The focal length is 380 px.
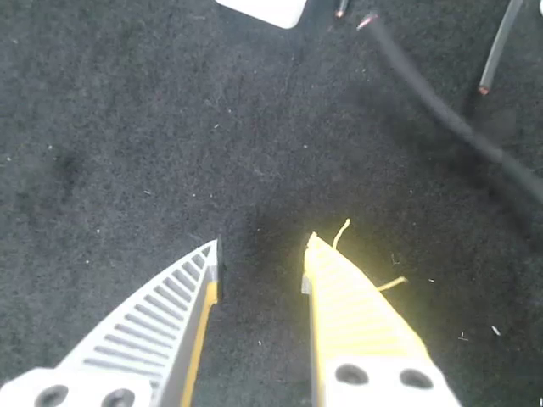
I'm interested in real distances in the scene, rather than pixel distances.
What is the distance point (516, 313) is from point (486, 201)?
4.7 cm

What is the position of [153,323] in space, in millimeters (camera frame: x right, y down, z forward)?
(-25, 29, 89)

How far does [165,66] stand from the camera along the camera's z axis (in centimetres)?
13.4

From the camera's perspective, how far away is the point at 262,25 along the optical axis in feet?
0.435

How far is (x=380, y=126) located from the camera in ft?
0.453

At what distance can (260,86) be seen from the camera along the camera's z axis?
0.135 m

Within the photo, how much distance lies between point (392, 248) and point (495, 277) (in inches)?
1.65

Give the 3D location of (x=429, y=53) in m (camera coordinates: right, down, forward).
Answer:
(0.058, -0.050, 0.135)

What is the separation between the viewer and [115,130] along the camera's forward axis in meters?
0.137

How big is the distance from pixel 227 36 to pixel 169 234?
0.239ft

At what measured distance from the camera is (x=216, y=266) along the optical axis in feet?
0.378

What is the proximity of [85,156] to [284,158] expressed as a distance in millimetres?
71

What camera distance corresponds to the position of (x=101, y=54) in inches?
5.25

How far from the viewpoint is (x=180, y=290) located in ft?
0.330

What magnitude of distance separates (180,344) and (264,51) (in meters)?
0.098

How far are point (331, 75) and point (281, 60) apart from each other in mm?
18

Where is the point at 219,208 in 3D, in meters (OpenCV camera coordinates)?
(-0.016, 0.004, 0.141)

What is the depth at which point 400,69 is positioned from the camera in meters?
0.135
